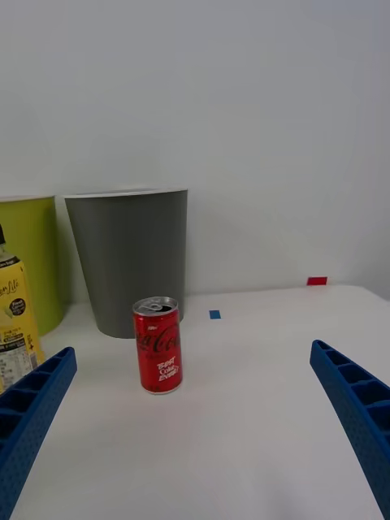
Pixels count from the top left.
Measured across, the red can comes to 0.050m.
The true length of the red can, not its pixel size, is 0.114m.
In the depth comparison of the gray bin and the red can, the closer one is the red can.
